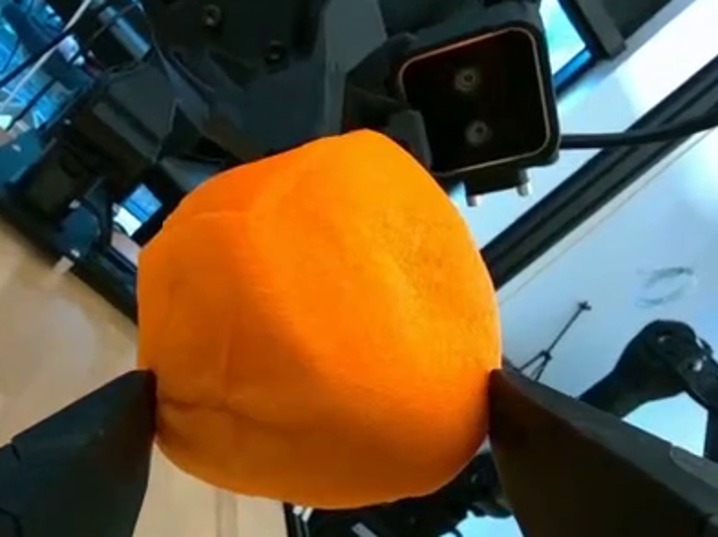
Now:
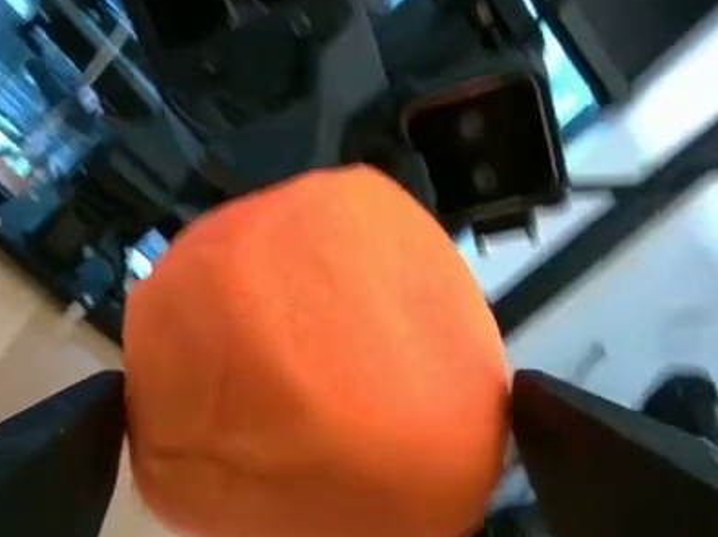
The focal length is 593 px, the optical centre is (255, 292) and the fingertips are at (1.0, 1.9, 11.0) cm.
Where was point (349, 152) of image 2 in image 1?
[347, 110]
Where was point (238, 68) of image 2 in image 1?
[235, 22]
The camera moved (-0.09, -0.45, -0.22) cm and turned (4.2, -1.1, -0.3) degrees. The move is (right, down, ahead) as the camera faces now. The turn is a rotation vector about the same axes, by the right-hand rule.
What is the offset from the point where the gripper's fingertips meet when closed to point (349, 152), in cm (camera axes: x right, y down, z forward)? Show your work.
Same point in image 1: (347, 110)
Lens distortion: small
Without the rotation = (347, 110) rotated by (-4.2, 1.1, 0.3) degrees = (358, 157)
Disparity in x = 358 - 349 = 9 px, too small to triangulate
Estimated depth ≈ 18.2 cm
Right of the camera = (x - centre x) · depth / focal length = (349 - 255) · 18.2 / 593 = 2.9 cm
Down from the camera = (y - centre y) · depth / focal length = (152 - 292) · 18.2 / 593 = -4.3 cm
From the fingertips = (right, down, depth) - fingertips = (2.9, -4.3, 18.2) - (1.0, 1.9, 11.0) = (1.9, -6.2, 7.2) cm
Between the fingers? no
